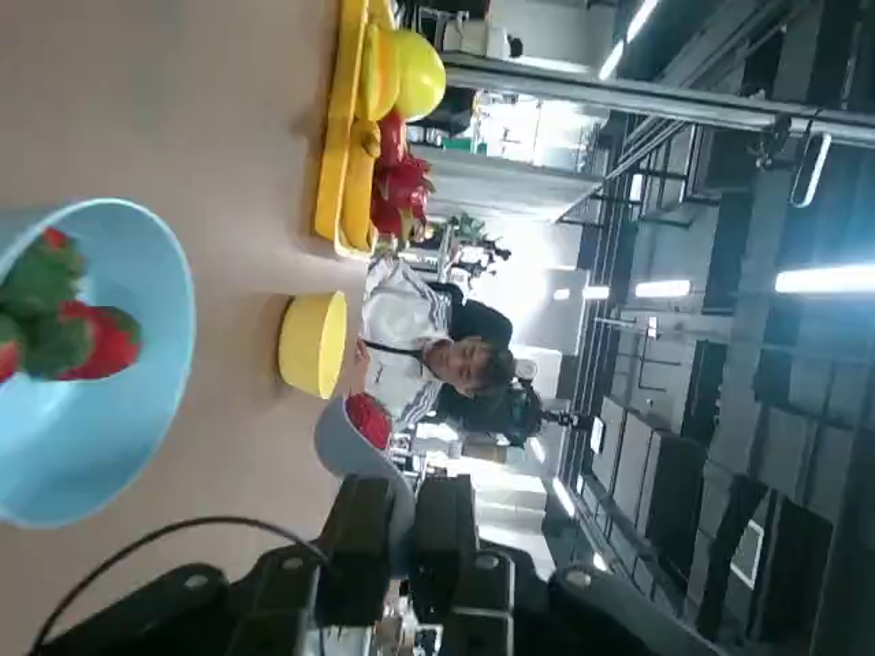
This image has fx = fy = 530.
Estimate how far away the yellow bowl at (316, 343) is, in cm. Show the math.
Actual size ≈ 10.1 cm
Edges: (306, 392), (316, 294)
Apparent size = √((316 - 306)² + (392 - 294)²) = 99 px
Depth = focal length · actual size / apparent size = 530 · 10.1 / 99 = 54.1 cm
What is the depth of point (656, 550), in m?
5.427
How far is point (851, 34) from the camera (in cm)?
341.3
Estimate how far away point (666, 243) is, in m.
6.183
